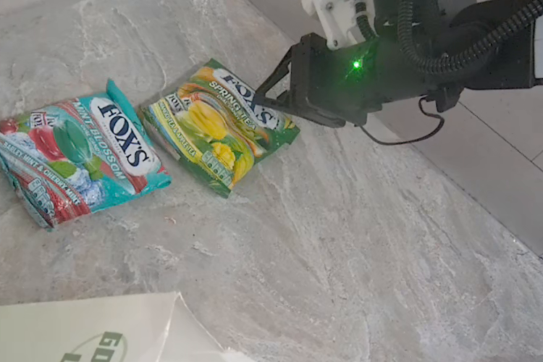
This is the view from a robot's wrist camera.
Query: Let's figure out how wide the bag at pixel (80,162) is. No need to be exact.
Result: The width across the bag at pixel (80,162) works out to 14 cm.
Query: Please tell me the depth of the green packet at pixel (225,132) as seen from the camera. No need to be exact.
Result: The green packet at pixel (225,132) appears at a camera distance of 52 cm.
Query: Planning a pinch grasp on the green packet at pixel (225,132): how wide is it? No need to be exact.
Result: To grasp the green packet at pixel (225,132), the gripper must open about 12 cm.
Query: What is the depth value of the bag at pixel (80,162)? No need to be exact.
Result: Measured from the camera, the bag at pixel (80,162) is 45 cm away.
